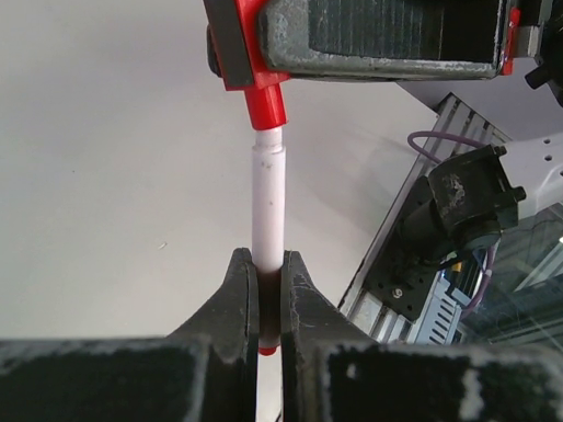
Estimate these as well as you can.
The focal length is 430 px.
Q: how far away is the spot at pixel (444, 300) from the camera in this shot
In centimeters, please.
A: It's roughly 49.9 centimeters from the lens.
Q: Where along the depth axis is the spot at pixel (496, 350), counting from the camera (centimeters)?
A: The spot at pixel (496, 350) sits about 3.5 centimeters away.
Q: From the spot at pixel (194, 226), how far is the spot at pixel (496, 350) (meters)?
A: Looks like 0.407 meters.
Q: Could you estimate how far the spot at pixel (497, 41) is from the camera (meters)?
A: About 0.127 meters.
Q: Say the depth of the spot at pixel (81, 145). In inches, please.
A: Estimated at 16.7 inches.
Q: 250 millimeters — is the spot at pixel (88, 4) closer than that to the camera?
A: no
